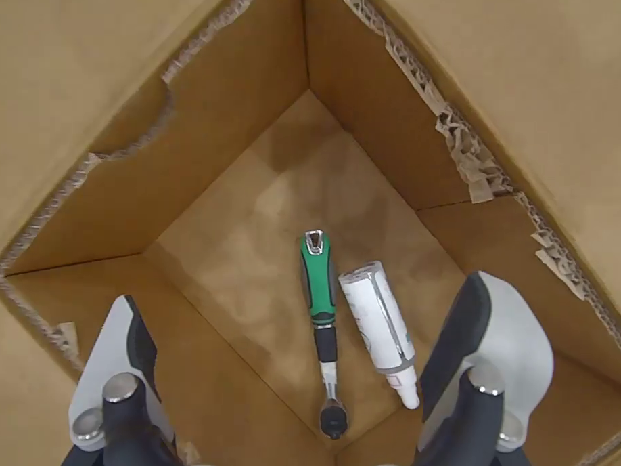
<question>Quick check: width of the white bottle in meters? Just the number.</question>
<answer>0.037</answer>
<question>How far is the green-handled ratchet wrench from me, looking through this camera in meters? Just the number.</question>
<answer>0.290</answer>
